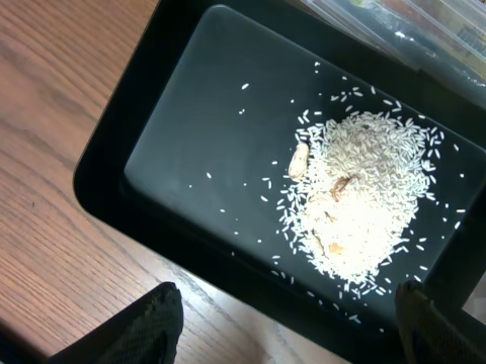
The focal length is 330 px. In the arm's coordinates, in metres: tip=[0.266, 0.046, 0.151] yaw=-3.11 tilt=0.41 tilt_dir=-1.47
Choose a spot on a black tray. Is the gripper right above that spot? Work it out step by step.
Black tray: pixel (259, 43)
Where the gripper would land: (291, 217)
Offset right in the picture: about -0.024 m
Offset up in the picture: about 0.131 m
Picture right, in the arm's axes = (cos(yaw), sin(yaw)) = (cos(-3.11), sin(-3.11)) = (-1.000, -0.032)
Picture up, in the arm's axes = (-sin(yaw), cos(yaw)) = (0.032, -1.000)
Move = offset right * picture right + offset up * picture up = -0.024 * (-1.000, -0.032) + 0.131 * (0.032, -1.000) = (0.028, -0.130) m
Target = tip + move = (0.266, 0.046) + (0.028, -0.130) = (0.294, -0.084) m
Length of the move = sqrt(0.028^2 + (-0.130)^2) = 0.133 m
Lined up (within 0.02 m)? 0.133 >= 0.02, so no
